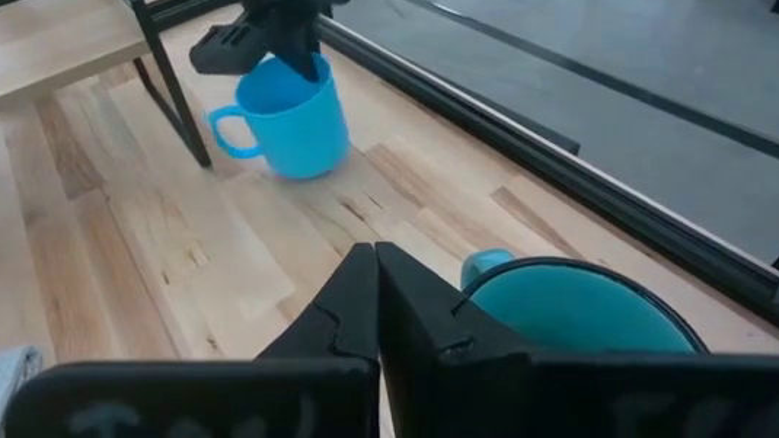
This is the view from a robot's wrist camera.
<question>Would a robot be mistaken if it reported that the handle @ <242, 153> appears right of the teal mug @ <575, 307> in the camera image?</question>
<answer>yes</answer>
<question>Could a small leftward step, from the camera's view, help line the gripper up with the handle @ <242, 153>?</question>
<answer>yes</answer>
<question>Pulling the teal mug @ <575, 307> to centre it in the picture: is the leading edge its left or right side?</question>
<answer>left</answer>
